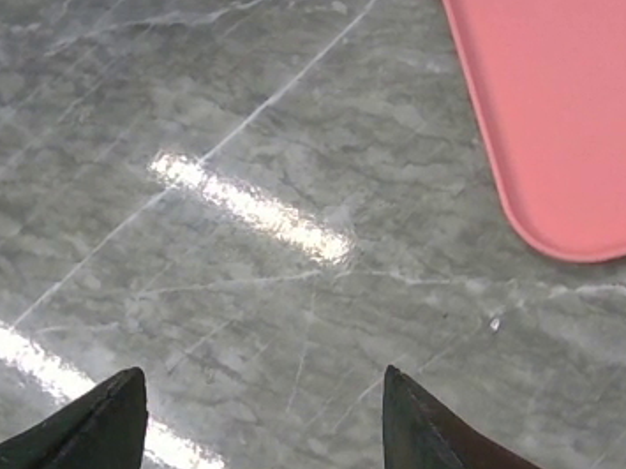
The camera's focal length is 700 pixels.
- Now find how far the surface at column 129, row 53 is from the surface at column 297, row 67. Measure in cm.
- 9.4 centimeters
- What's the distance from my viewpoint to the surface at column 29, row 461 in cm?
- 9.0 centimeters
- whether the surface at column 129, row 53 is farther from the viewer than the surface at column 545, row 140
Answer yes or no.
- Yes
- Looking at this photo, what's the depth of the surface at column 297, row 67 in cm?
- 35.6 centimeters
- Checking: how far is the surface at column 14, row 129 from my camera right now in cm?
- 38.3 centimeters
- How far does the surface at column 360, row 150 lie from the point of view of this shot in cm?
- 33.9 centimeters
